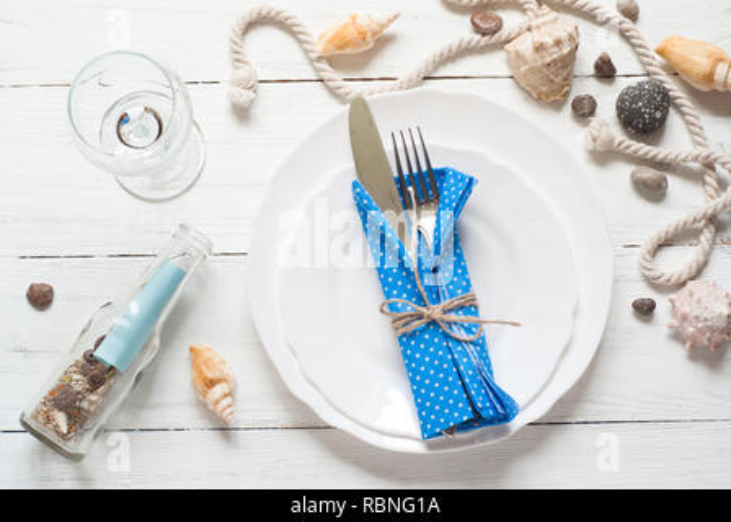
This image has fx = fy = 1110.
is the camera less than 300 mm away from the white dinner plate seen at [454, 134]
nope
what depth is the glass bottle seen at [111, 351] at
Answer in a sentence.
The glass bottle seen at [111, 351] is at a depth of 749 mm.
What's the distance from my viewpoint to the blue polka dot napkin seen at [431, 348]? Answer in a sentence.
The blue polka dot napkin seen at [431, 348] sits 755 mm from the camera.
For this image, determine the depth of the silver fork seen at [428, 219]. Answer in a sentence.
The silver fork seen at [428, 219] sits 776 mm from the camera.
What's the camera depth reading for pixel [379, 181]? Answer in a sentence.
The depth of pixel [379, 181] is 768 mm.
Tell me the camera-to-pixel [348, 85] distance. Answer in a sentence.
The distance from the camera to pixel [348, 85] is 811 mm.
